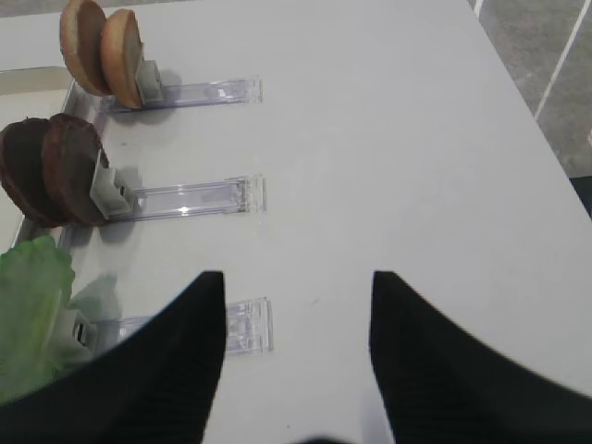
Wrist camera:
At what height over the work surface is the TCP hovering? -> roughly 20.6 cm
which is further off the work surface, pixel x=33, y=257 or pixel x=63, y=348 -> pixel x=33, y=257
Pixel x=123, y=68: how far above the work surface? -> roughly 6.9 cm
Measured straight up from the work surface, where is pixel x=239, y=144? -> roughly 0.0 cm
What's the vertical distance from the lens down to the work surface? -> roughly 31.9 cm
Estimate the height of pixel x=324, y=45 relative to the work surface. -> roughly 0.0 cm
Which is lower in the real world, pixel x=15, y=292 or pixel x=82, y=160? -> pixel x=82, y=160
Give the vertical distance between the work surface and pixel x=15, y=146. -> roughly 8.4 cm
